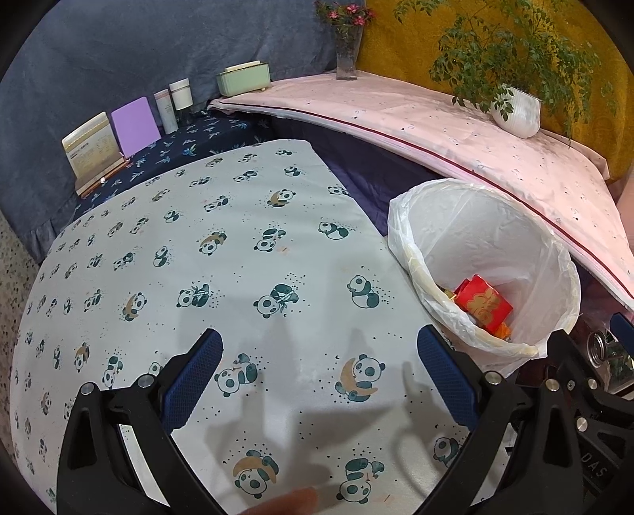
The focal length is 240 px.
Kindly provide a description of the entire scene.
A gripper with dark blue pads is positioned above a white surface patterned with pandas, and a fingertip is visible at the lower edge. To the right stands a bin with a white liner containing a red and orange item, while a pink cloth behind it supports a leafy plant in a white pot and a vase of flowers. At the back left, a purple panel, two white-capped containers and a pale green box are arranged on a dark patterned cloth, in front of grey and mustard-coloured fabric.
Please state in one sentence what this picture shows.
The picture shows a gripper held over a table with a panda-print cover, beside a lined waste bin and a pink-covered surface holding plants.
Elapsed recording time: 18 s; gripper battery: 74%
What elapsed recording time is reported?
18 seconds
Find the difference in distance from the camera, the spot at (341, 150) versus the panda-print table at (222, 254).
401 mm.
